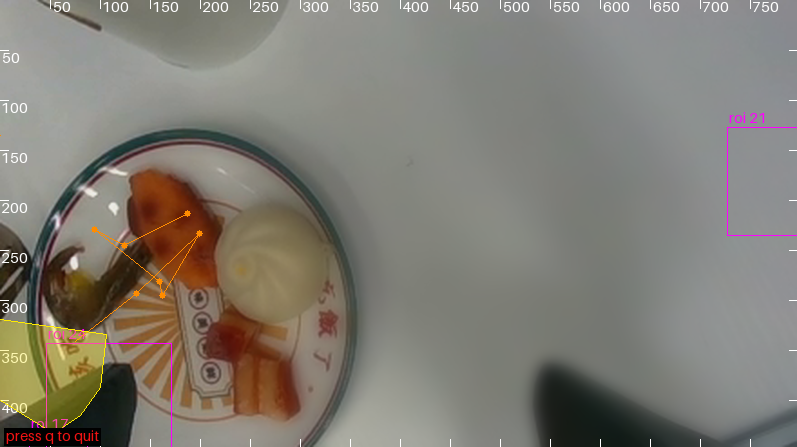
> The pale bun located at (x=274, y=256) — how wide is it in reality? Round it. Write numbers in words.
Six centimetres
